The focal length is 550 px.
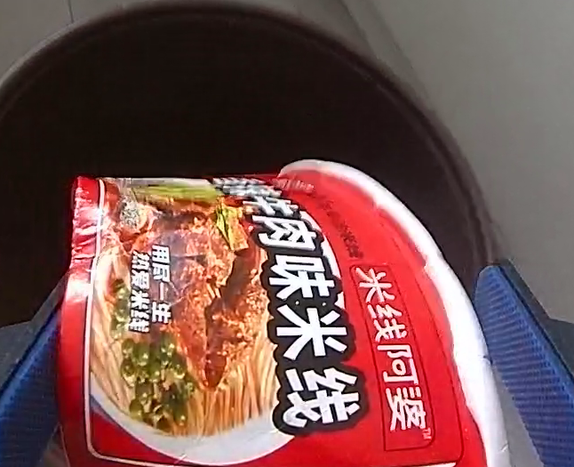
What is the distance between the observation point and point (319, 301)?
0.349ft

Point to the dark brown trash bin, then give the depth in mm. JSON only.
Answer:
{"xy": [213, 39], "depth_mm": 276}

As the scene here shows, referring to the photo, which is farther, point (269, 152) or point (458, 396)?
point (269, 152)

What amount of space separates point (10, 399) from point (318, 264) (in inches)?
2.54

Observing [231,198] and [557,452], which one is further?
[231,198]

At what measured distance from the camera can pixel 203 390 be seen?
9.4 centimetres

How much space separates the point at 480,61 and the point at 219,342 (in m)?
0.466

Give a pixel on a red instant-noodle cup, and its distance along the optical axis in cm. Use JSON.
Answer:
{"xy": [275, 359], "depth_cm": 9.8}

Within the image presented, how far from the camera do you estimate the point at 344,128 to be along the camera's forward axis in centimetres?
31.3

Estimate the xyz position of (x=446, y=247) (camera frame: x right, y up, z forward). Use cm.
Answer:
(8.4, -0.9, 28.4)

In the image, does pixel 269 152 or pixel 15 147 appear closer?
pixel 15 147

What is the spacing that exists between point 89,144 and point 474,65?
14.62 inches

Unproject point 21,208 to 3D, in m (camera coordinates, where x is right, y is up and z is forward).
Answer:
(-0.129, 0.008, 0.245)

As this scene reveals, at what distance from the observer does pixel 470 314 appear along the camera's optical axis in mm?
108

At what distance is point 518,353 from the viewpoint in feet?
0.316

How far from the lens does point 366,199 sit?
0.126 metres

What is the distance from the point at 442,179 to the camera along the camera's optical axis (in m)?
0.283

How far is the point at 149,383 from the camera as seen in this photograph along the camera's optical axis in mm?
94

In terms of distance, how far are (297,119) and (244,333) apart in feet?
0.780
